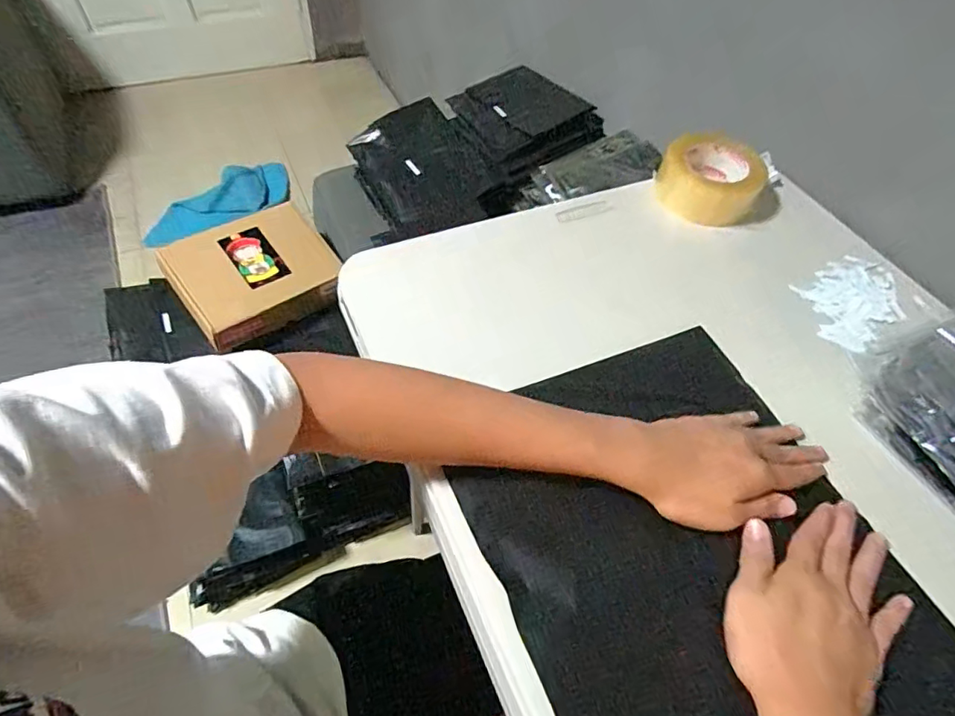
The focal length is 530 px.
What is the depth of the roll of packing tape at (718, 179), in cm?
63.2
